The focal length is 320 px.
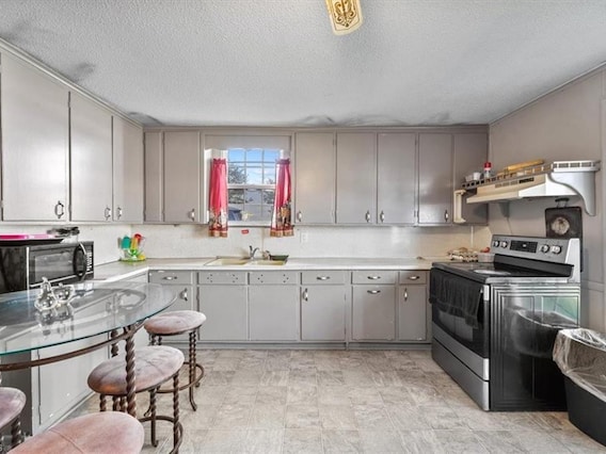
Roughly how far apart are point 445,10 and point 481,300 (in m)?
1.83

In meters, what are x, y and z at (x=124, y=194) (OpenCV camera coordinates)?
(-1.81, -0.33, 3.19)

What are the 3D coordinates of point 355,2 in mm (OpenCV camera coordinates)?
(218, -932, 1321)

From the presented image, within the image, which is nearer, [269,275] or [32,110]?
[32,110]

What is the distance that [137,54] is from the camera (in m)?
2.04

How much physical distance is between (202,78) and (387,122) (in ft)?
6.41

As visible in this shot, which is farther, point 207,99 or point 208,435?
point 207,99

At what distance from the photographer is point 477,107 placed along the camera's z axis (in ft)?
9.80

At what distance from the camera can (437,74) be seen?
231 centimetres

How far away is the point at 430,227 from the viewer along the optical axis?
12.5 ft

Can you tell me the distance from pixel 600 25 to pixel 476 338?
6.72 feet

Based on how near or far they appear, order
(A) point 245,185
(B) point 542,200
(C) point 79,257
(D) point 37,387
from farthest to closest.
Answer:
(A) point 245,185, (B) point 542,200, (C) point 79,257, (D) point 37,387

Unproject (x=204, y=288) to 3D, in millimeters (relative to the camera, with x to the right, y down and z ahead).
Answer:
(-1022, 635, 3269)

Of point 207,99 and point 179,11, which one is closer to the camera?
point 179,11

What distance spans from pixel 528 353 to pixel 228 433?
82.6 inches

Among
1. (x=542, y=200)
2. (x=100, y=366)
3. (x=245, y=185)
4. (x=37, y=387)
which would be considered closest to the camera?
(x=100, y=366)

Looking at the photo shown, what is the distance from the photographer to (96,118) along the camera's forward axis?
2.73 meters

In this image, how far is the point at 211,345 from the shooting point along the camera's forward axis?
10.9 feet

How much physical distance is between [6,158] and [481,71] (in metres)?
3.15

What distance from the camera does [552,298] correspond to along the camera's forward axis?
88.5 inches

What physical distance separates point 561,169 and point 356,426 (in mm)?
2243

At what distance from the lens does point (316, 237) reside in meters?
3.87

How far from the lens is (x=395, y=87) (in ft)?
8.33
